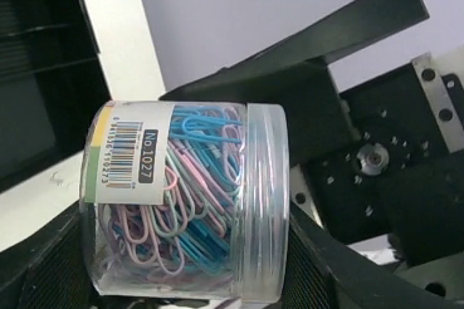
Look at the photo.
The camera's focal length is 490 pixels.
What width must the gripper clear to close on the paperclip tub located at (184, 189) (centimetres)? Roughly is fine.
Approximately 5 cm.
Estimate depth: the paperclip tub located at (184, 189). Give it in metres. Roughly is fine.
Approximately 0.13 m.
